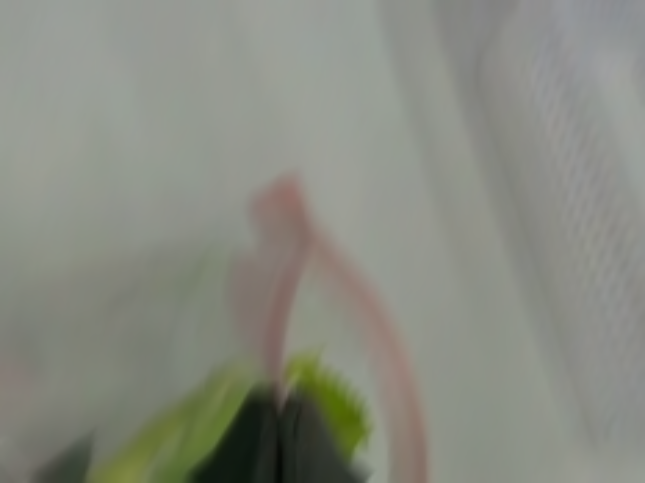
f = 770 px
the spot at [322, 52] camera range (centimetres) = 48.2
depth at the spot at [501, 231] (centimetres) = 51.5
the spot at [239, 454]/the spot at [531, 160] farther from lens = spot at [531, 160]
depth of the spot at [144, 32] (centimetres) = 42.3
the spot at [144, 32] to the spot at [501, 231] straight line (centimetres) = 25.6
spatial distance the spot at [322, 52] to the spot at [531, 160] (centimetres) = 14.8
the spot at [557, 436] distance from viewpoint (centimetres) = 48.7
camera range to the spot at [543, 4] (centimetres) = 45.2
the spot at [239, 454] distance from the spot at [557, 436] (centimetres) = 42.4
